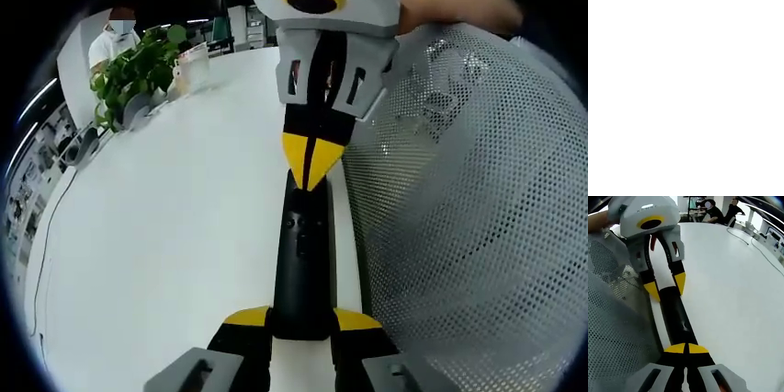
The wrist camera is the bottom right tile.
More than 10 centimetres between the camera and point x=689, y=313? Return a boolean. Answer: true
